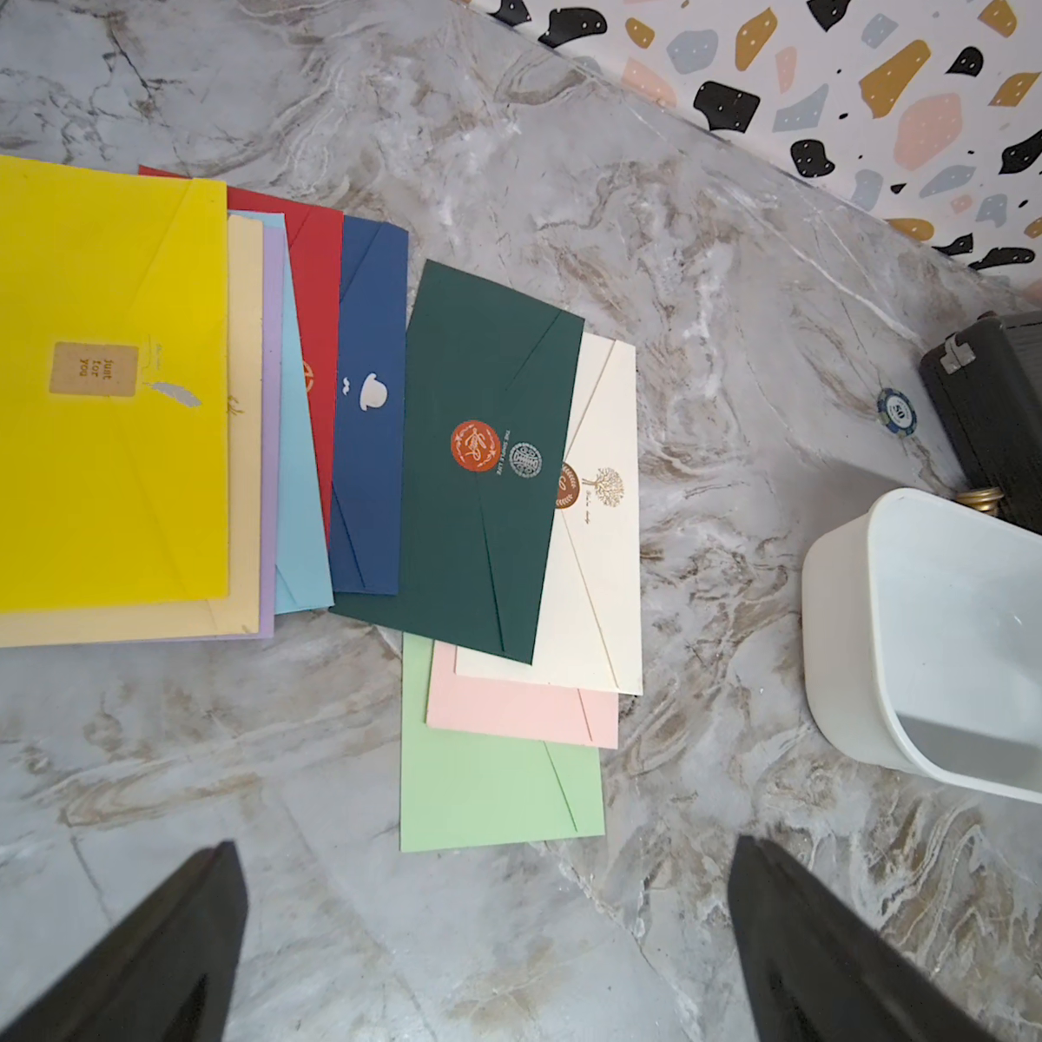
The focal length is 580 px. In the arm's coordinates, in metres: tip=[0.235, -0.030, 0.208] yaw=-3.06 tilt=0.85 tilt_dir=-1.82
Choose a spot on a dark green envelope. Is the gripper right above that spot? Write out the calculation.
Dark green envelope: at (490, 341)
Going straight down, the gripper lands at: (345, 788)
Error right in the image ≈ 0.072 m
Error up in the image ≈ 0.244 m
Image right, in the arm's axes = (cos(yaw), sin(yaw)) = (cos(-3.06), sin(-3.06)) = (-0.997, -0.082)
Image up, in the arm's axes = (-sin(yaw), cos(yaw)) = (0.082, -0.997)
Move = error right × image right + error up × image up = 0.072 × (-0.997, -0.082) + 0.244 × (0.082, -0.997) = (-0.052, -0.249) m
Target = tip + move = (0.235, -0.030) + (-0.052, -0.249) = (0.183, -0.279) m
Length of the move = √((-0.052)² + (-0.249)²) = 0.254 m
Lined up (within 0.02 m)? 0.254 ≥ 0.02, so no
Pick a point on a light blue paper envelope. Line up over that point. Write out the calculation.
Light blue paper envelope: at (304, 558)
Going straight down, the gripper lands at: (345, 788)
Error right in the image ≈ -0.028 m
Error up in the image ≈ 0.101 m
Image right, in the arm's axes = (cos(yaw), sin(yaw)) = (cos(-3.06), sin(-3.06)) = (-0.997, -0.082)
Image up, in the arm's axes = (-sin(yaw), cos(yaw)) = (0.082, -0.997)
Move = error right × image right + error up × image up = -0.028 × (-0.997, -0.082) + 0.101 × (0.082, -0.997) = (0.036, -0.098) m
Target = tip + move = (0.235, -0.030) + (0.036, -0.098) = (0.271, -0.128) m
Length of the move = √(0.036² + (-0.098)²) = 0.104 m
Lined up before the move (within 0.02 m)? 0.104 ≥ 0.02, so no
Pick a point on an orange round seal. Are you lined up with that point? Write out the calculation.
Orange round seal: at (478, 443)
Going straight down, the gripper lands at: (345, 788)
Error right in the image ≈ 0.065 m
Error up in the image ≈ 0.176 m
Image right, in the arm's axes = (cos(yaw), sin(yaw)) = (cos(-3.06), sin(-3.06)) = (-0.997, -0.082)
Image up, in the arm's axes = (-sin(yaw), cos(yaw)) = (0.082, -0.997)
Move = error right × image right + error up × image up = 0.065 × (-0.997, -0.082) + 0.176 × (0.082, -0.997) = (-0.050, -0.181) m
Target = tip + move = (0.235, -0.030) + (-0.050, -0.181) = (0.185, -0.211) m
Length of the move = √((-0.050)² + (-0.181)²) = 0.188 m
Lined up (within 0.02 m)? 0.188 ≥ 0.02, so no
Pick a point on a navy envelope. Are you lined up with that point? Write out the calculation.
Navy envelope: at (368, 453)
Going straight down, the gripper lands at: (345, 788)
Error right in the image ≈ 0.001 m
Error up in the image ≈ 0.160 m
Image right, in the arm's axes = (cos(yaw), sin(yaw)) = (cos(-3.06), sin(-3.06)) = (-0.997, -0.082)
Image up, in the arm's axes = (-sin(yaw), cos(yaw)) = (0.082, -0.997)
Move = error right × image right + error up × image up = 0.001 × (-0.997, -0.082) + 0.160 × (0.082, -0.997) = (0.012, -0.160) m
Target = tip + move = (0.235, -0.030) + (0.012, -0.160) = (0.247, -0.190) m
Length of the move = √(0.012² + (-0.160)²) = 0.160 m
Lined up (within 0.02 m)? 0.160 ≥ 0.02, so no
